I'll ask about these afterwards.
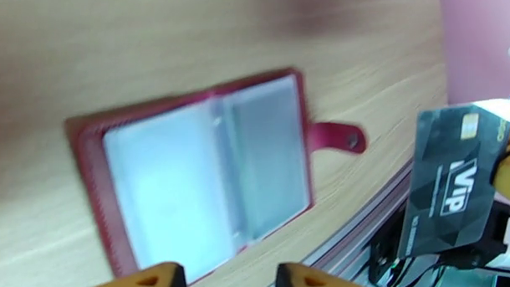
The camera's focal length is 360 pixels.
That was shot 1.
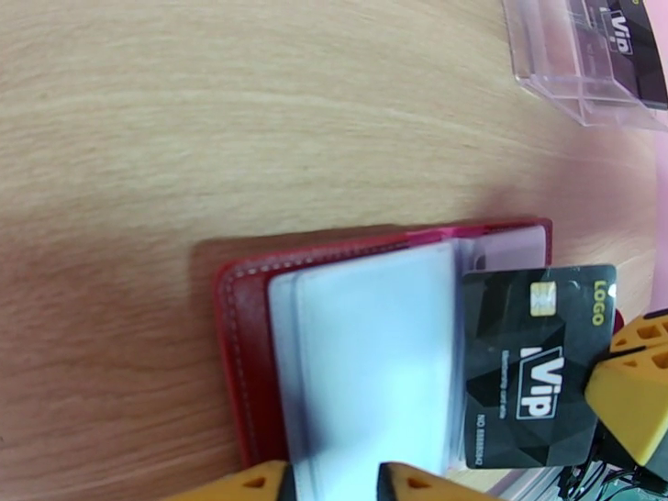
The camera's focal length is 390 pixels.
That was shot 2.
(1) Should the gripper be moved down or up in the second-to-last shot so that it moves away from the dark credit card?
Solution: down
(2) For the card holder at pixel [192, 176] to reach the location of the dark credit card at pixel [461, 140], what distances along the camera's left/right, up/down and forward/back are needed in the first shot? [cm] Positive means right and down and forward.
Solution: 11.9, -2.2, -5.6
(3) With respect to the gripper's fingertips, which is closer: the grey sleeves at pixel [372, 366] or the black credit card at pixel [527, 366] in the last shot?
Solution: grey sleeves
